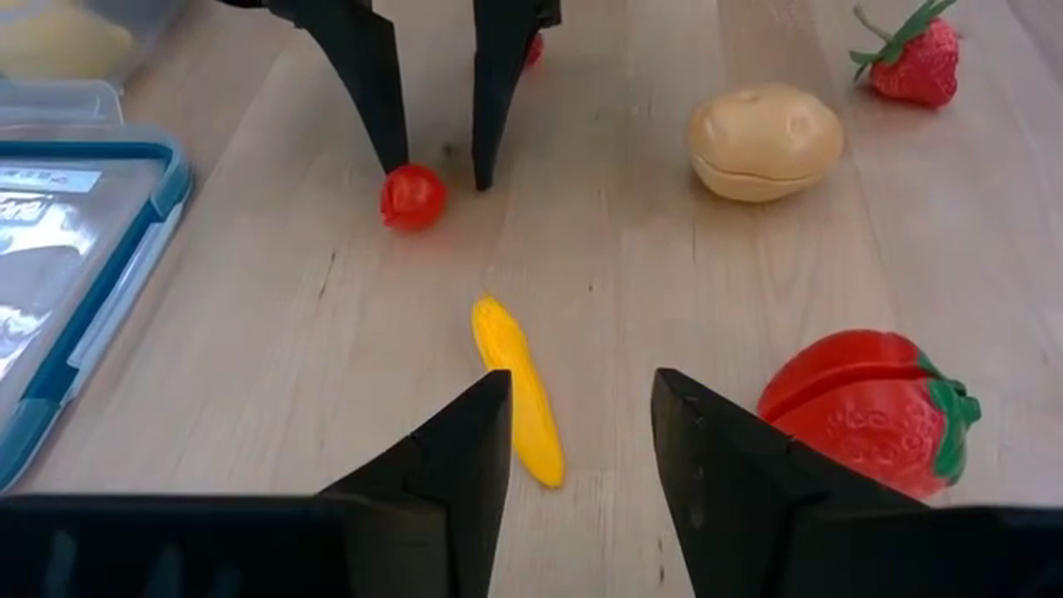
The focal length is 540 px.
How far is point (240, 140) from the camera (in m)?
0.251
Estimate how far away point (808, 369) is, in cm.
14.2
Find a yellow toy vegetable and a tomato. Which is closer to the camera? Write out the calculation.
Yellow toy vegetable: at (495, 329), depth ≈ 17.6 cm
Tomato: at (416, 190), depth ≈ 20.1 cm
Comparison: 17.6 < 20.1
Closer to the camera: yellow toy vegetable
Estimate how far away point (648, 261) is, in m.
0.197
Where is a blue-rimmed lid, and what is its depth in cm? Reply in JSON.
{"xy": [93, 193], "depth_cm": 22.8}
